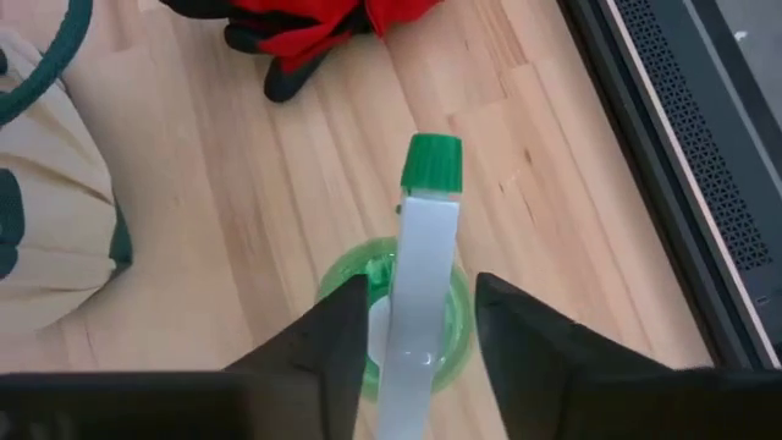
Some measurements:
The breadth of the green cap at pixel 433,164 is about 1.4 centimetres.
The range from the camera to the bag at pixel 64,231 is 19.5 centimetres.
